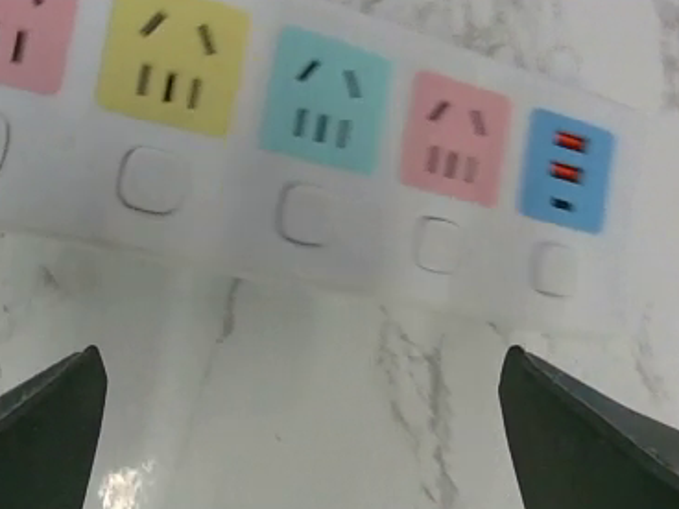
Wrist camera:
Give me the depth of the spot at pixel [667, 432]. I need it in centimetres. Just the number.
10

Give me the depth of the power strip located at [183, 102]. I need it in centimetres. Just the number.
18

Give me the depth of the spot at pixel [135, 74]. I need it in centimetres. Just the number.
17

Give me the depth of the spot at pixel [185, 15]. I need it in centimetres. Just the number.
18

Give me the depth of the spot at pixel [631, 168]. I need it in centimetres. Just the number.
24

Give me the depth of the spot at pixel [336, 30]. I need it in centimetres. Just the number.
20

